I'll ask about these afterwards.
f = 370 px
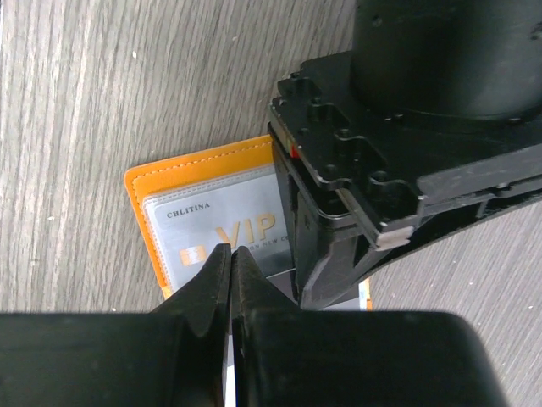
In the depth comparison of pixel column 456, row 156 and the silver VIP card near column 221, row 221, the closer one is pixel column 456, row 156.
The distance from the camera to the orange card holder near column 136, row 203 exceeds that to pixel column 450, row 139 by 5.0 centimeters.
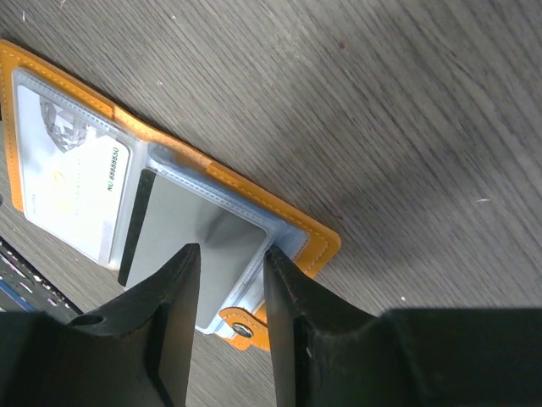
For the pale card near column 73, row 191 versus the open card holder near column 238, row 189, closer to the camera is the open card holder.
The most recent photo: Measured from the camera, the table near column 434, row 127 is 10.6 centimeters away.
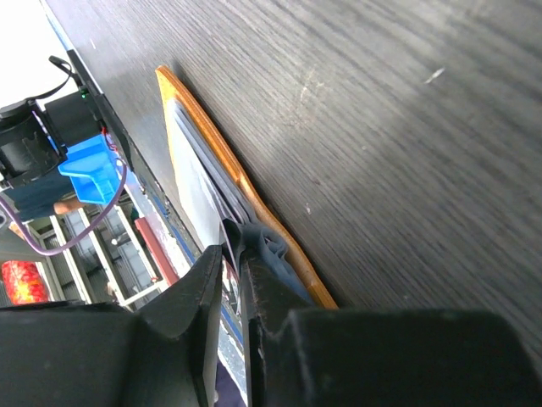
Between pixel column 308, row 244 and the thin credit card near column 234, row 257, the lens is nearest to pixel column 308, row 244.
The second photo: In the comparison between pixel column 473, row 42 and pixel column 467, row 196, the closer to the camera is pixel column 473, row 42.
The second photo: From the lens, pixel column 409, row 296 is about 14.4 centimeters away.
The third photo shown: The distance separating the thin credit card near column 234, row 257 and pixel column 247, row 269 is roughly 2.2 centimeters.
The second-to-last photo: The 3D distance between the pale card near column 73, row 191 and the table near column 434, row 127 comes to 15.0 centimeters.
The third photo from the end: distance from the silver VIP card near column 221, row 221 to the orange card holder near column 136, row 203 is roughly 3.6 centimeters
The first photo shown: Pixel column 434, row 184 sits 9.2 centimeters from the camera.
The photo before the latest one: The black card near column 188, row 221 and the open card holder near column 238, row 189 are 2.7 centimeters apart.
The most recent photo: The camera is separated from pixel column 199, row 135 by 13.6 centimeters.
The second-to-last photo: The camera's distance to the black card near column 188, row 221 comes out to 14.9 centimeters.
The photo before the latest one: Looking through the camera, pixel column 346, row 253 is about 14.2 centimeters away.
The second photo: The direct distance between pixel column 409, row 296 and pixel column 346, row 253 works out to 2.9 centimeters.
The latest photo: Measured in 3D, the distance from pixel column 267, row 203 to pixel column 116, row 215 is 466.7 centimeters.
